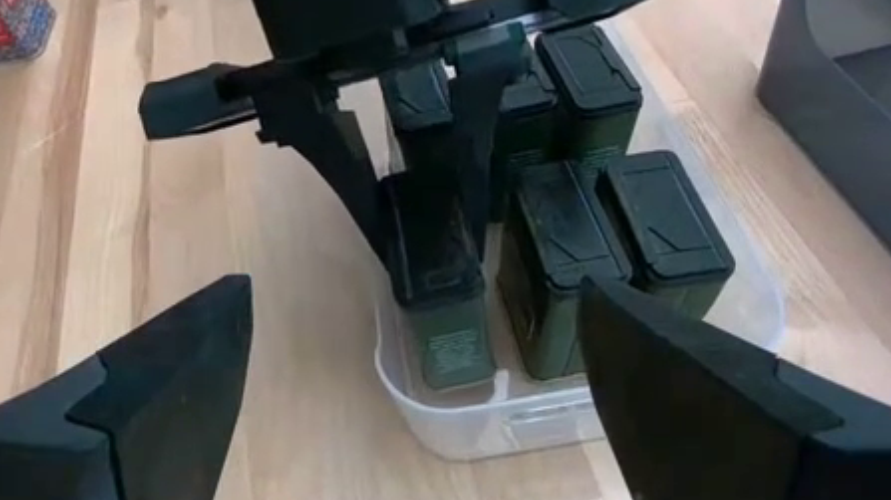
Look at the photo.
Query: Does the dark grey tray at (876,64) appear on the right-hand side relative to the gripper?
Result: yep
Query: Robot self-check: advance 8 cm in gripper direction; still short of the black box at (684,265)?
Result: yep
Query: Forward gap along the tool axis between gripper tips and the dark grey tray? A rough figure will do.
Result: 28 cm
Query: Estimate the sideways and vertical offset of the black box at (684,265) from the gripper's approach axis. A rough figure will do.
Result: right: 10 cm / down: 5 cm
